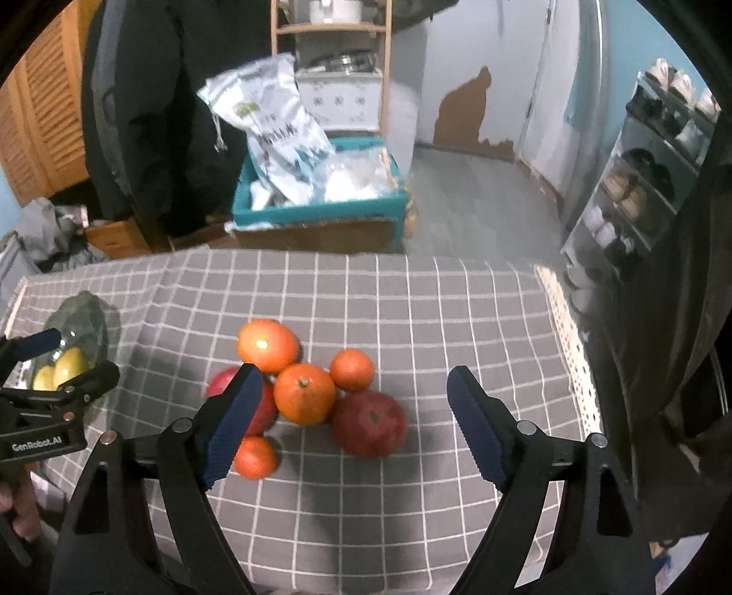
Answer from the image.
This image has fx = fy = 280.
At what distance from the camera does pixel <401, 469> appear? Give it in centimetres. 24.3 centimetres
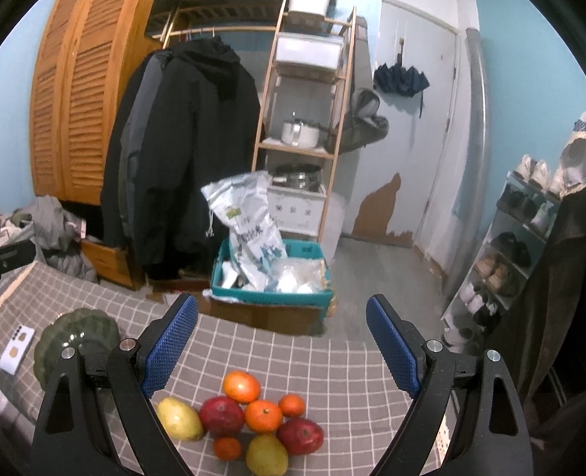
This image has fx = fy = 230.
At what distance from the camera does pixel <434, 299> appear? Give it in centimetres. 126.6 centimetres
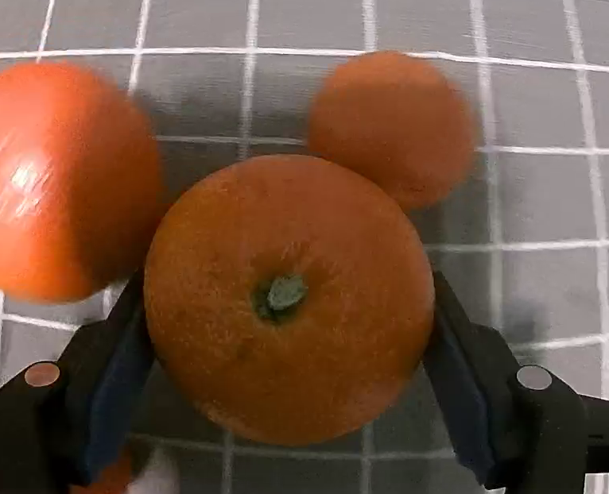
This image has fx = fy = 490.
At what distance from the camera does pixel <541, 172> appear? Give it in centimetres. 14.8 centimetres
